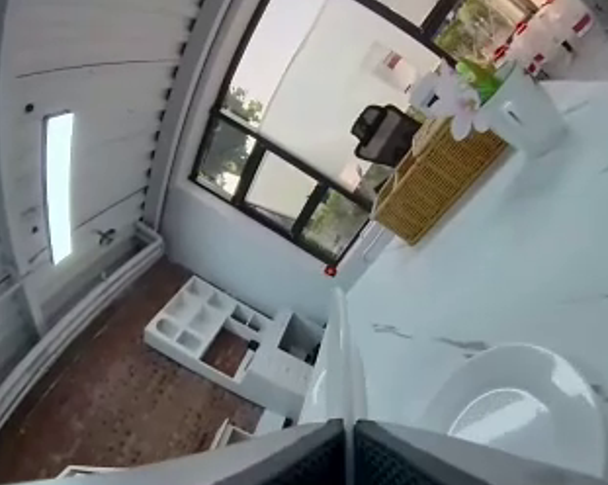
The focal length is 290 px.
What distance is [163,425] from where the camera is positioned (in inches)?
101.98

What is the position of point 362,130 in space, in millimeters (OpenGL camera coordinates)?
(438, 890, -2248)

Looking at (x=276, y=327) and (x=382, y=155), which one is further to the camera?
(x=276, y=327)

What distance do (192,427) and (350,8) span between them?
4.42 metres

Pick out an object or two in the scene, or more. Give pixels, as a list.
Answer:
- held plate (343, 360)

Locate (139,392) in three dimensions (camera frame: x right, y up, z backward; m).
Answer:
(-1.775, -1.498, -2.740)

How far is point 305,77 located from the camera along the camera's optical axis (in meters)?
2.94

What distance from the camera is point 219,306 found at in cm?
379.8

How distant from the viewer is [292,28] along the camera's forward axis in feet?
8.99

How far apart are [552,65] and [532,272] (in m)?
2.73

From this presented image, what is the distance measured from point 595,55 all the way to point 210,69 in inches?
131.47

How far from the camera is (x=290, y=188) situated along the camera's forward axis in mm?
3591

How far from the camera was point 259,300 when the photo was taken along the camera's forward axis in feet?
13.42

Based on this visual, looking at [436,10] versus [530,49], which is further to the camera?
[436,10]

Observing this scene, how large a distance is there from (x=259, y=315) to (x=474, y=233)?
3798mm

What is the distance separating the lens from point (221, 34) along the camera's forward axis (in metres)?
2.65

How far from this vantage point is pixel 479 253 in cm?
29.8
